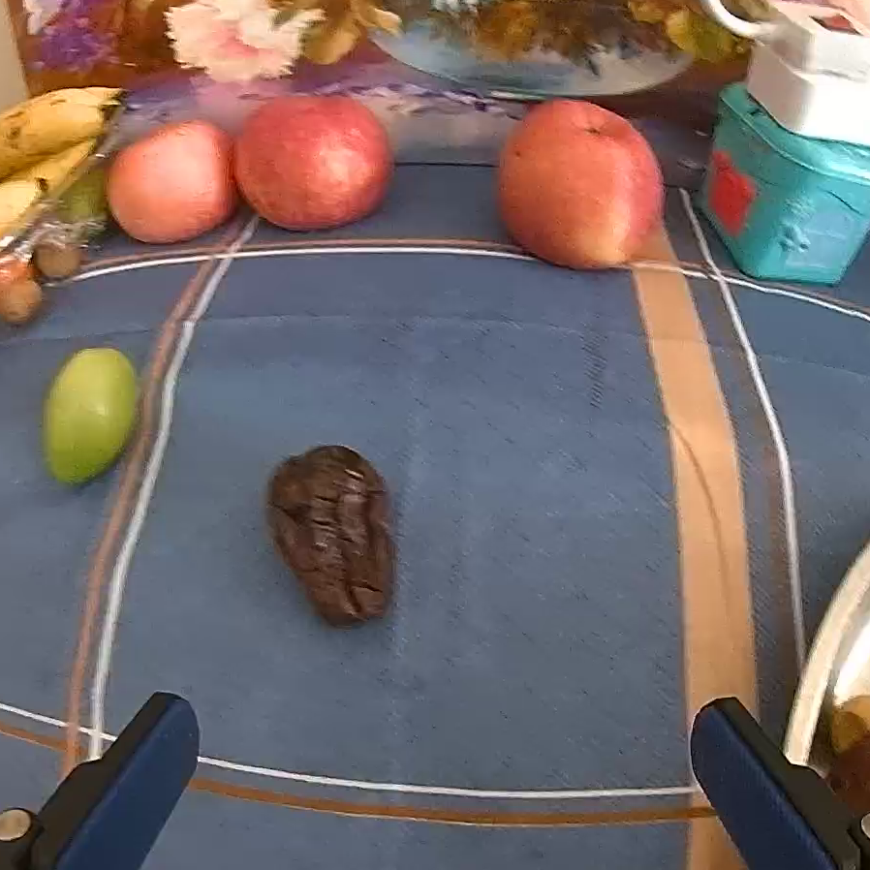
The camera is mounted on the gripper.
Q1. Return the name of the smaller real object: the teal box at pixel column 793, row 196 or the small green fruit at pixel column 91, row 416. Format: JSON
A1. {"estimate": "small green fruit"}

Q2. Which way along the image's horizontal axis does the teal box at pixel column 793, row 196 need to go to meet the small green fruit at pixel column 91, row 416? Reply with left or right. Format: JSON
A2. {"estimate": "left"}

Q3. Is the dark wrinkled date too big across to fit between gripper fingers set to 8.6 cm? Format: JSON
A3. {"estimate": false}

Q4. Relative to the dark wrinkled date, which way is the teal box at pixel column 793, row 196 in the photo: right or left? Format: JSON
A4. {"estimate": "right"}

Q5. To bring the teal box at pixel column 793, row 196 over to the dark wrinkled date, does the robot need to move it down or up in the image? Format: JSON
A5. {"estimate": "down"}

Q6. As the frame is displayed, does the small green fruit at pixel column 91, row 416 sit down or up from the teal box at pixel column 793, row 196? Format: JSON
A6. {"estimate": "down"}

